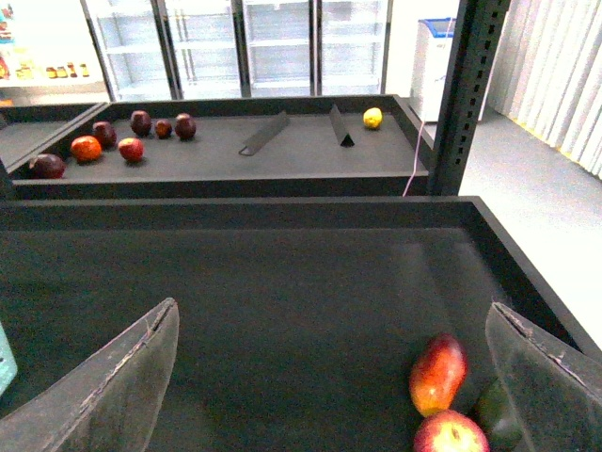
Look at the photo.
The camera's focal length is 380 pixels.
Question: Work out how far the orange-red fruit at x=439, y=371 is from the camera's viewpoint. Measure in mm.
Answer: 476mm

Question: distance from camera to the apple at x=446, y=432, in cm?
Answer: 39.9cm

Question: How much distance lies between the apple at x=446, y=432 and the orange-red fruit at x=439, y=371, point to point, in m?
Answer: 0.088m

